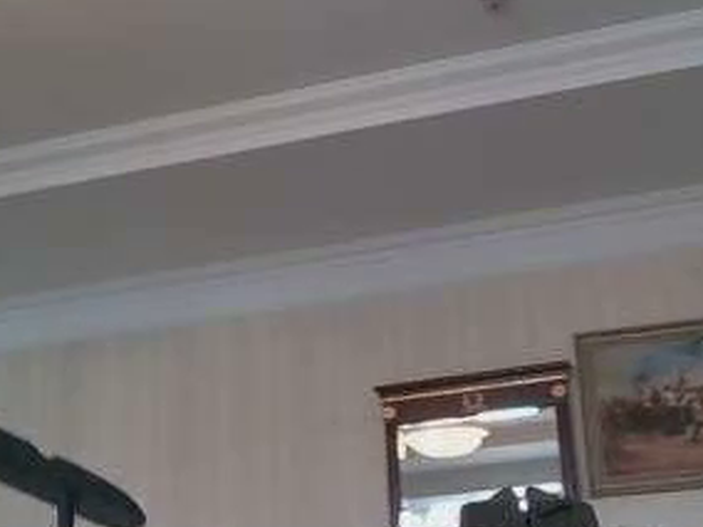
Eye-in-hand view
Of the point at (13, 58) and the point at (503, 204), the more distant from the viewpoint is the point at (503, 204).
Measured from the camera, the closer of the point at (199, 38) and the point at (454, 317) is the point at (199, 38).
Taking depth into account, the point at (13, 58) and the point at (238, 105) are 0.7 m apart.
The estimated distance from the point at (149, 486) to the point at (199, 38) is 2.0 m.
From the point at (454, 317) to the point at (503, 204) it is 0.5 m.
